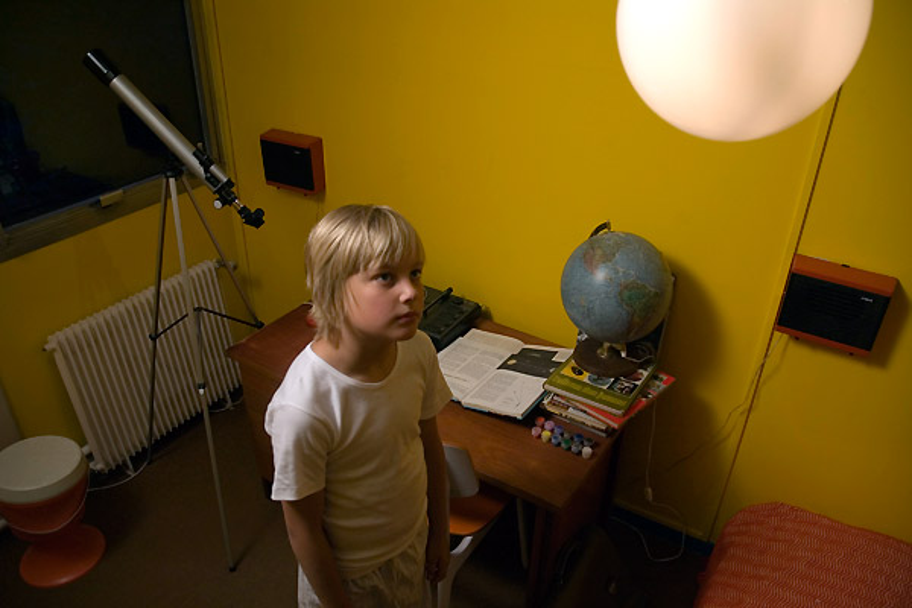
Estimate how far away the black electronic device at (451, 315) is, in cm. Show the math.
Edges: (438, 290), (438, 351)
True size ≈ 21.4 cm
Size in the image = 351 - 290 = 61 px
Focal length ≈ 690 px
Depth = focal length × true size / size in the image = 690 × 21.4 / 61 = 242.1 cm
